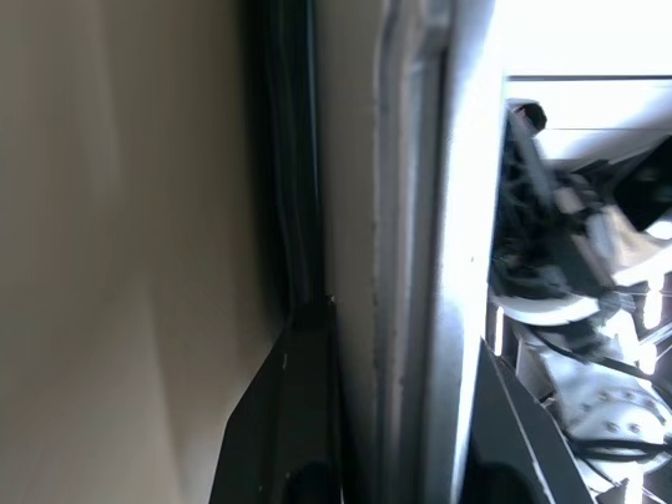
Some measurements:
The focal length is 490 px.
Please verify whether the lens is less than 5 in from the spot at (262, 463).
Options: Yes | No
Yes
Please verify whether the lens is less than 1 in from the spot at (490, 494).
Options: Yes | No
No
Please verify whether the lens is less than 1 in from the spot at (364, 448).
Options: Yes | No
No
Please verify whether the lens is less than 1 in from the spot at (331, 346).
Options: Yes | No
No
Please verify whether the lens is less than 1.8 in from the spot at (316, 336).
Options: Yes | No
No
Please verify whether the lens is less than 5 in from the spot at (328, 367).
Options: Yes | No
Yes
